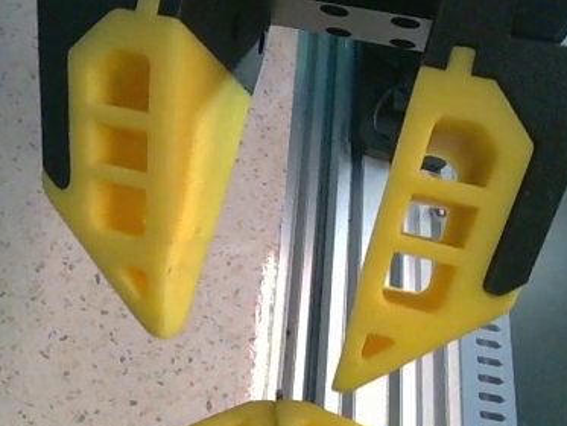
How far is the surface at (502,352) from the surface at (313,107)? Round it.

Approx. 20 centimetres.

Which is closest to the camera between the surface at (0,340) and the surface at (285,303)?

The surface at (0,340).

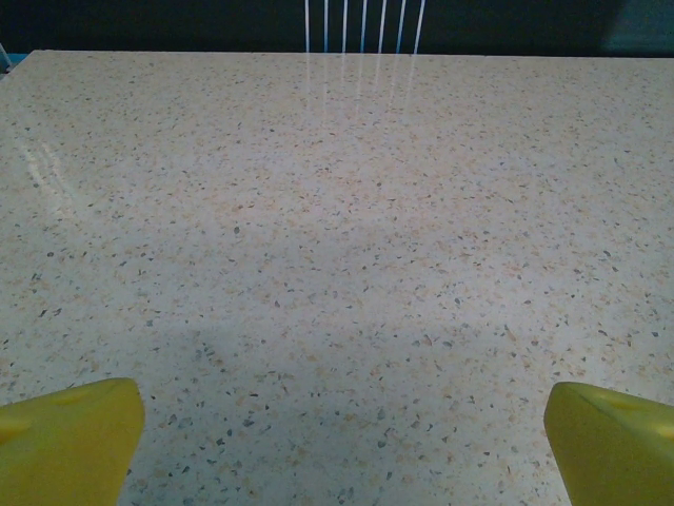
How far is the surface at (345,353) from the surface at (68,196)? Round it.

Approx. 20 centimetres.

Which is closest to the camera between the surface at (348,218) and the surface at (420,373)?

The surface at (420,373).

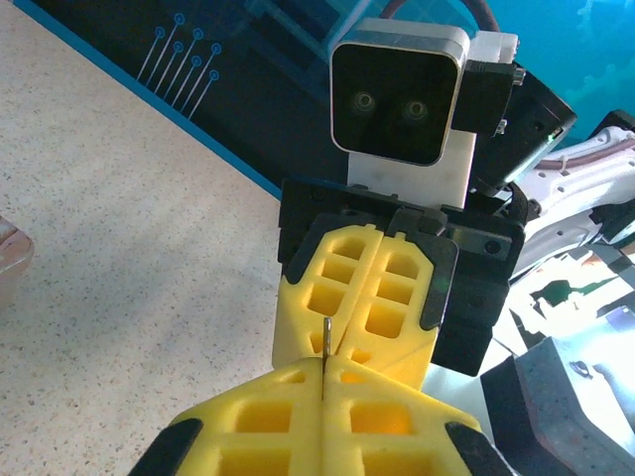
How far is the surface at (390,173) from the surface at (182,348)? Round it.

Approx. 29 centimetres.

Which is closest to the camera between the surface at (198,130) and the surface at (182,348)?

The surface at (182,348).

